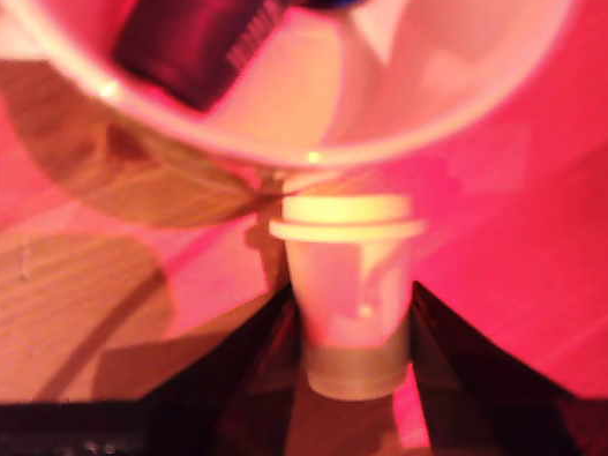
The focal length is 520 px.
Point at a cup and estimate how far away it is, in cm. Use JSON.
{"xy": [346, 243], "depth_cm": 10.1}
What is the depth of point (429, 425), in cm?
10.8
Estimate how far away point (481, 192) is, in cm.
15.3
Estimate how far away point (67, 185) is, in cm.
12.6
